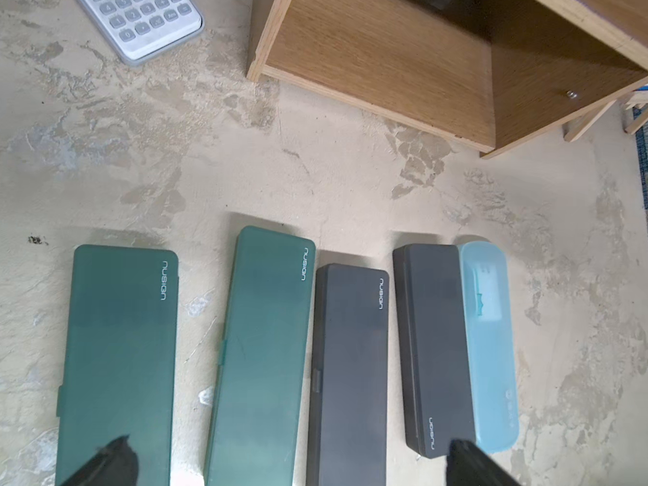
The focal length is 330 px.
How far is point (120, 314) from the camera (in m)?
0.223
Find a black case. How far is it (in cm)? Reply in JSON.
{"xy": [346, 452], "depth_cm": 27.6}
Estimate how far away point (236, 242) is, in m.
0.286
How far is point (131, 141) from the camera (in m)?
0.263
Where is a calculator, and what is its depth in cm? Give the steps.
Pixel: (146, 20)
Endpoints: (98, 27), (202, 27)
Size in the image = 202 - 98 = 104 px
Actual size ≈ 8.2 cm
Depth = focal length · actual size / size in the image = 330 · 8.2 / 104 = 26.0 cm
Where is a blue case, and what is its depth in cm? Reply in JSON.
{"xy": [485, 283], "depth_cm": 37.0}
